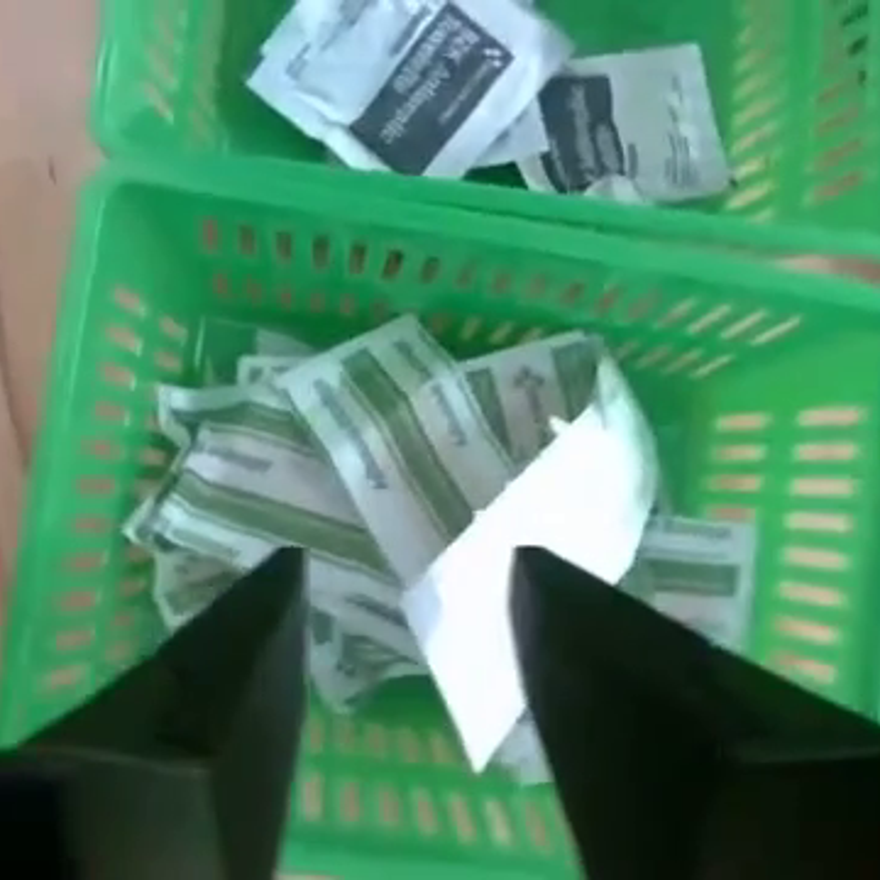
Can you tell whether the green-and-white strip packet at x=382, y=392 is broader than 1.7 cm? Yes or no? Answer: Yes.
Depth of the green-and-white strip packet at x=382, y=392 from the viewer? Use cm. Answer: 15.7 cm.
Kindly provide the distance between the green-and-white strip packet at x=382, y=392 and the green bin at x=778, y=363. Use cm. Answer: 8.4 cm.
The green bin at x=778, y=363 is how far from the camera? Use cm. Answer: 16.5 cm.
